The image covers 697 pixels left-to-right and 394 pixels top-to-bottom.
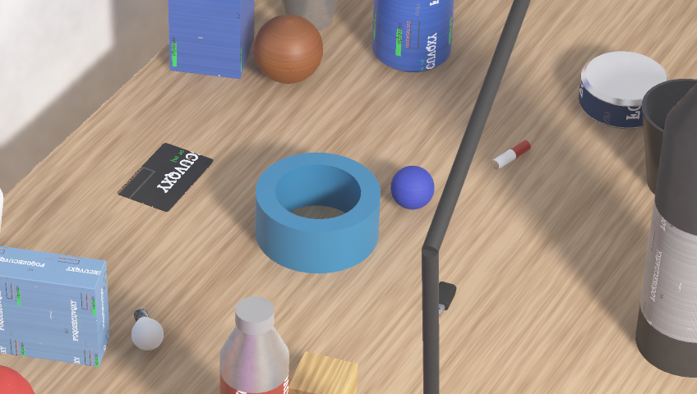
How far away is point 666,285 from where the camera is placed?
2.004 metres

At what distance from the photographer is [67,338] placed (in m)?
2.029

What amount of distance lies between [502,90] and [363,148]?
164 millimetres

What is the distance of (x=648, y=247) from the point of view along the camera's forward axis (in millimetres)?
2018

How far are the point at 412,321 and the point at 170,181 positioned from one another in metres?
0.284

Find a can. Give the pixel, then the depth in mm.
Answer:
[618, 88], 2305 mm

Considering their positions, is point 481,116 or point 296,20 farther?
point 296,20

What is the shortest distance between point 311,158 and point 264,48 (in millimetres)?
171

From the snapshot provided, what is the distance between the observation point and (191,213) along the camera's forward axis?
2.202 meters

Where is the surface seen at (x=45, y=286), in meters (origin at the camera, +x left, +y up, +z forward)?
(0.248, -0.073, 1.995)

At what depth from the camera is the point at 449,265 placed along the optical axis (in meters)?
2.156

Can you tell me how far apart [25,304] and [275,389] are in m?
0.246

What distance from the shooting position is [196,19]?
2.321 m

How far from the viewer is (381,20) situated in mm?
2347

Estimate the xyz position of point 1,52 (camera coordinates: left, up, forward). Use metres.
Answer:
(0.326, 0.136, 2.288)

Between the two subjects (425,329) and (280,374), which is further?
(280,374)

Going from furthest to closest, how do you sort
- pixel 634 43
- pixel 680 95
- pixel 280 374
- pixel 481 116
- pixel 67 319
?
pixel 634 43
pixel 680 95
pixel 67 319
pixel 280 374
pixel 481 116

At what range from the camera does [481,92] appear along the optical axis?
172.9 centimetres
